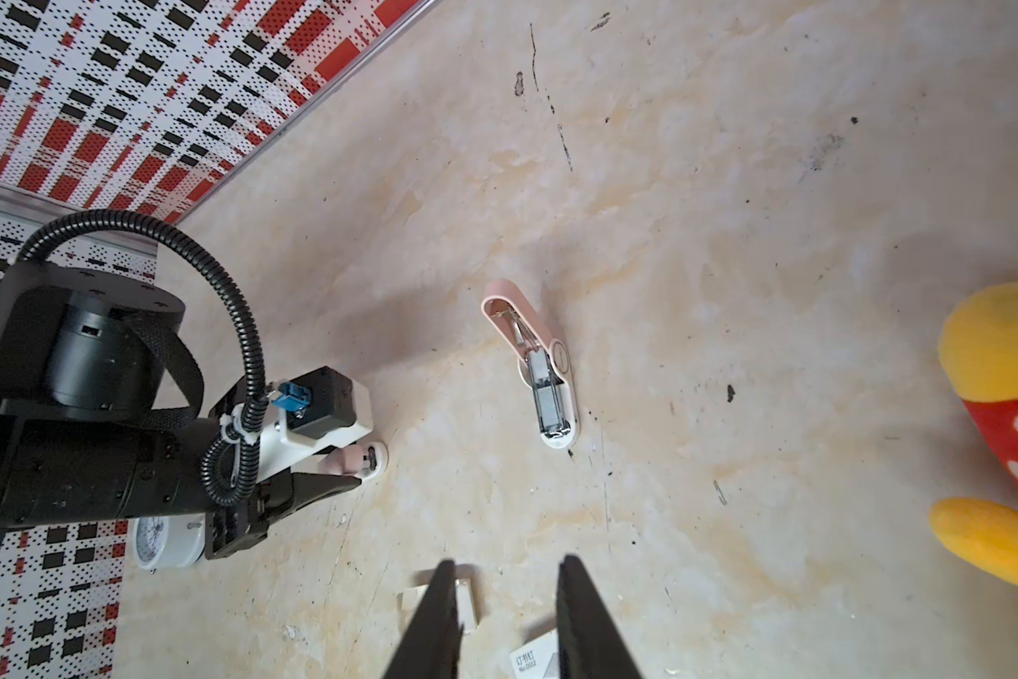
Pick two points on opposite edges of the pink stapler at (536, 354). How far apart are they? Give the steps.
True span ≈ 10.9 cm
Edge pixels: (501, 279), (575, 439)
Apparent span = √((575 − 501)² + (439 − 279)²) = 176 px
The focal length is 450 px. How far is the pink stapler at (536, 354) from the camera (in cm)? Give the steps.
Distance = focal length × true span ÷ apparent span = 450 × 10.9 ÷ 176 = 27.9 cm
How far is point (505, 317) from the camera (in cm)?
29.0
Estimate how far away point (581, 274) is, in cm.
31.6
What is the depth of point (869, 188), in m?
0.23
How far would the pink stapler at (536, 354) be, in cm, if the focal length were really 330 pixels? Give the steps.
Distance = focal length × true span ÷ apparent span = 330 × 10.9 ÷ 176 = 20.4 cm
